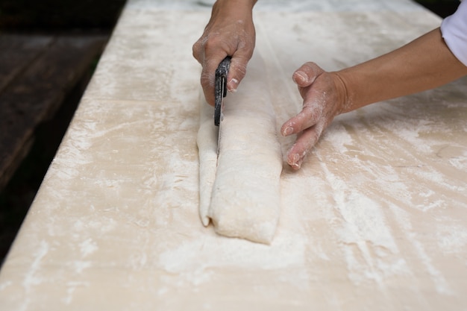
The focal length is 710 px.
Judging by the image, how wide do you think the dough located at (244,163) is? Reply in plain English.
Maybe 125 millimetres.

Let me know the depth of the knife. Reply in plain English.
Somewhere near 1127 millimetres.

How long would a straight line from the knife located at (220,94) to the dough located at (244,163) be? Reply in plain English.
Roughly 123 millimetres.

